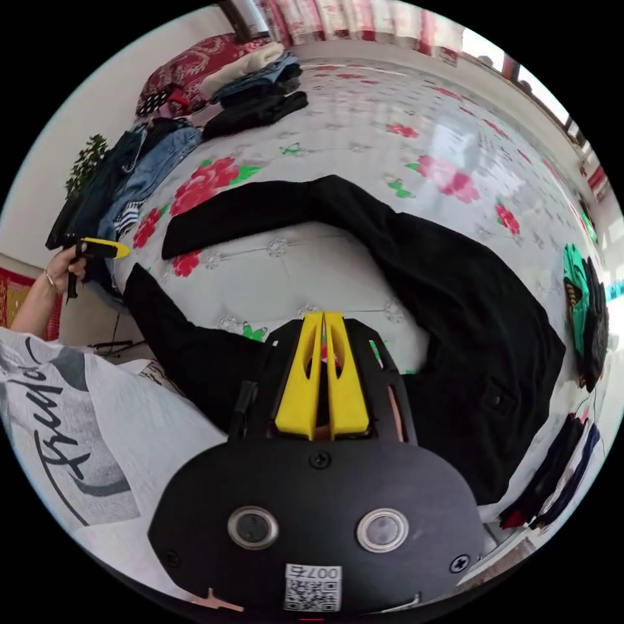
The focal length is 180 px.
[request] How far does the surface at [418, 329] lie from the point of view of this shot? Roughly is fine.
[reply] 21 cm.
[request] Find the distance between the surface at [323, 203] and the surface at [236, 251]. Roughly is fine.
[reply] 15 cm.
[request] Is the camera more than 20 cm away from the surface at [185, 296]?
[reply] Yes.
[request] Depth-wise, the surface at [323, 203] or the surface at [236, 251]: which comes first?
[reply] The surface at [323, 203].
